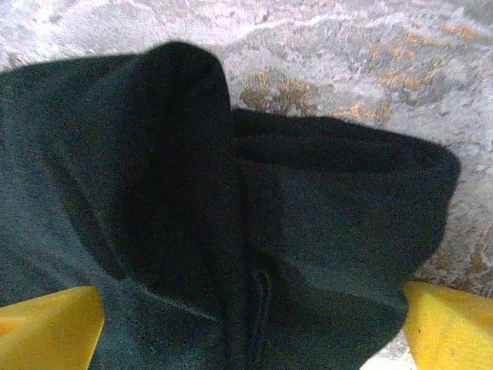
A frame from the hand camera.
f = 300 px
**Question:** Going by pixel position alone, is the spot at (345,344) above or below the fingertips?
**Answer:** The spot at (345,344) appears below the fingertips in the photo.

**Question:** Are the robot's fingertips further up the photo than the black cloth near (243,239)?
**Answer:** No.

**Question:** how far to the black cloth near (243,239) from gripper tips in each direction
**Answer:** Approximately 0.1 inches to the left, 0.9 inches up and 0.0 inches forward.

